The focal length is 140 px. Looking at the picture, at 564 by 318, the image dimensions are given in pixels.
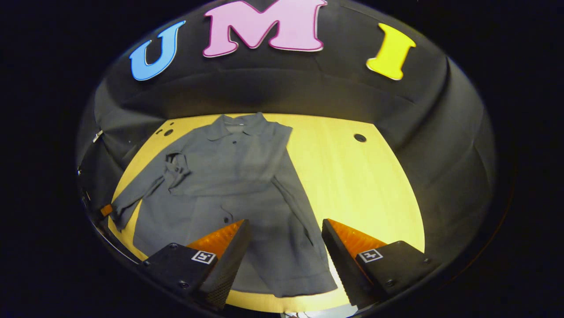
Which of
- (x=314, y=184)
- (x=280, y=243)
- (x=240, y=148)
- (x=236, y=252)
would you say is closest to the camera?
(x=236, y=252)

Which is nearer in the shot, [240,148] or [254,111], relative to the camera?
[240,148]

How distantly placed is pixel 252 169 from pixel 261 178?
0.040 meters

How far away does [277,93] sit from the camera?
451 millimetres

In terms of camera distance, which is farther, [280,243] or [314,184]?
[314,184]

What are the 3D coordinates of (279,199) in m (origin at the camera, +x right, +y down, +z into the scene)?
(-0.008, 0.092, 0.305)

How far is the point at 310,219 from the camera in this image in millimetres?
272

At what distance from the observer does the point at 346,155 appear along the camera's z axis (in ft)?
1.359

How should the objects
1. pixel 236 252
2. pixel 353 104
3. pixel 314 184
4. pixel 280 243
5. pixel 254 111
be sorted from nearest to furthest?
pixel 236 252 < pixel 280 243 < pixel 314 184 < pixel 353 104 < pixel 254 111

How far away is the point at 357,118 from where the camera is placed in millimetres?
536

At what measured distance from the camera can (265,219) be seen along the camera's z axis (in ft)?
0.889

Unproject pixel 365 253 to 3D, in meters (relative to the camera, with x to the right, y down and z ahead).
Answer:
(0.054, 0.067, 0.062)

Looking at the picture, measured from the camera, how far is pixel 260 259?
0.208m

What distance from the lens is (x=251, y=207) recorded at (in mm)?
287

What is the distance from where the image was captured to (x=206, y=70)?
0.321m

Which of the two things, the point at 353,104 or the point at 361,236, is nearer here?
the point at 361,236

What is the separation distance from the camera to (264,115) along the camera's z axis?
1.811 feet

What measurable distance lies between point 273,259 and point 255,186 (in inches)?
7.37

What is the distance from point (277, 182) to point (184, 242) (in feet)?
0.933

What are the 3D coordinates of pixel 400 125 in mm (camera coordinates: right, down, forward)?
(567, -206, 485)

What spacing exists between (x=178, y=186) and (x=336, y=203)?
41.4 cm

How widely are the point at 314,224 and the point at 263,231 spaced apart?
0.107m

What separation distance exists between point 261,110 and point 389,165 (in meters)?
0.537
